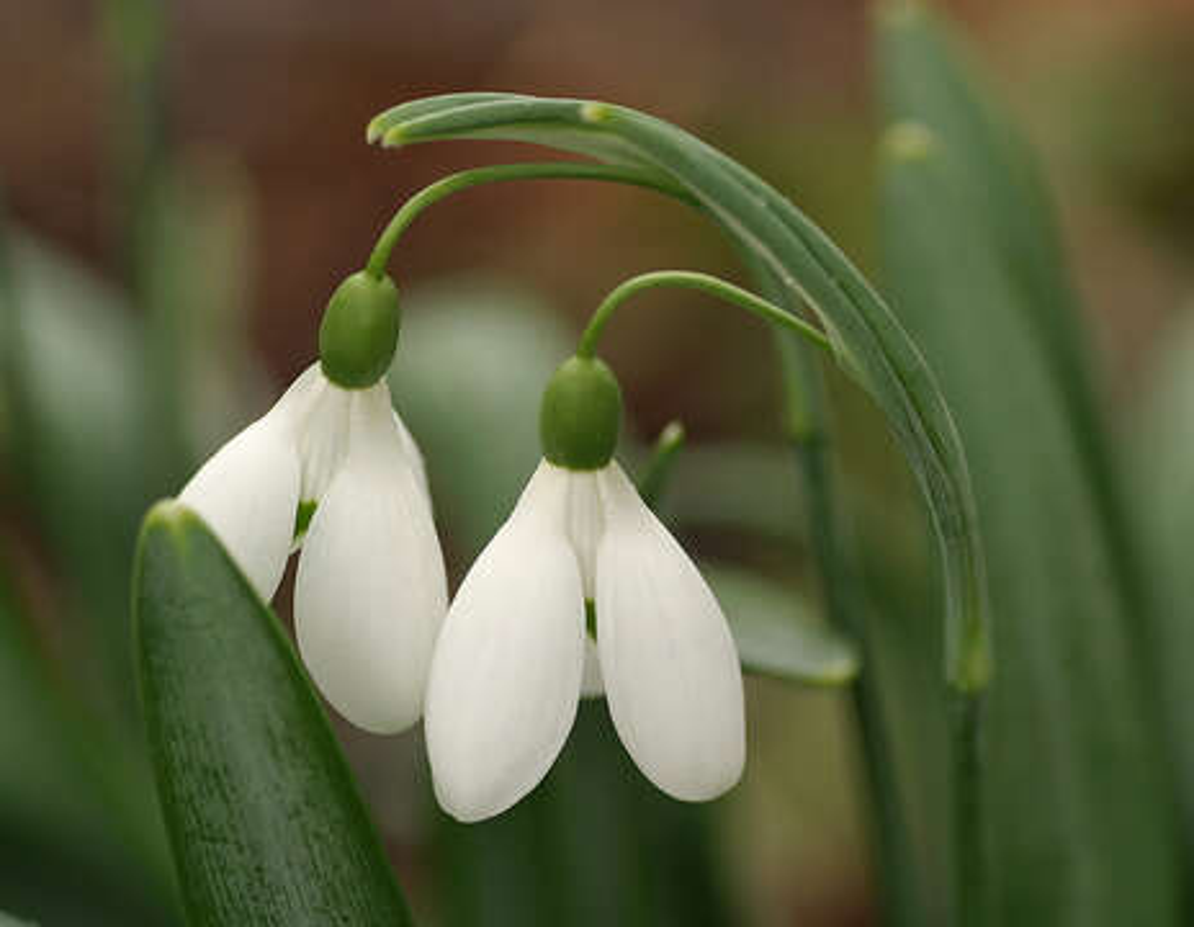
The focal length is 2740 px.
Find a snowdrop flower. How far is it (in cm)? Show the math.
Position in the image: (549, 632)
Edge pixels: (528, 791), (595, 364)
Apparent size = √((595 - 528)² + (791 - 364)²) = 432 px
Actual size ≈ 2.9 cm
Distance from the camera = focal length · actual size / apparent size = 2740 · 2.9 / 432 = 18.4 cm
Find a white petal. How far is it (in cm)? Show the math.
Position in the image: (508, 660)
Edge pixels: (472, 820), (554, 467)
Apparent size = √((554 - 472)² + (820 - 467)²) = 362 px
Actual size ≈ 2.4 cm
Distance from the camera = focal length · actual size / apparent size = 2740 · 2.4 / 362 = 18.2 cm
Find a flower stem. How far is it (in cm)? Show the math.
Position in the image: (505, 176)
Edge pixels: (382, 233), (665, 178)
Apparent size = √((665 - 382)² + (233 - 178)²) = 288 px
Actual size ≈ 1.9 cm
Distance from the camera = focal length · actual size / apparent size = 2740 · 1.9 / 288 = 18.1 cm
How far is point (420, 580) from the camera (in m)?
0.189
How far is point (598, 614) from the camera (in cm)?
18.7
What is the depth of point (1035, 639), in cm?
25.1
